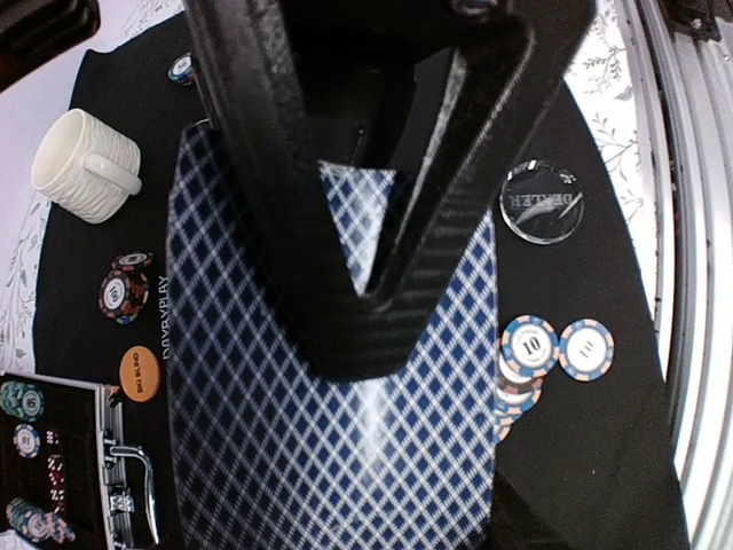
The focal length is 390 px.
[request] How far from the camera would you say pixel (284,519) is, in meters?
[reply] about 0.048 m
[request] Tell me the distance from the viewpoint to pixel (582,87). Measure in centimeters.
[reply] about 26.8 cm
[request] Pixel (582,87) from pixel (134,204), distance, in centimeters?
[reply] about 42.9 cm
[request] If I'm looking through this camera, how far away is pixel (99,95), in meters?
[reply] about 0.425 m
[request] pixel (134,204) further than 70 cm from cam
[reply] no
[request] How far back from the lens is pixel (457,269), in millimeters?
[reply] about 68 mm
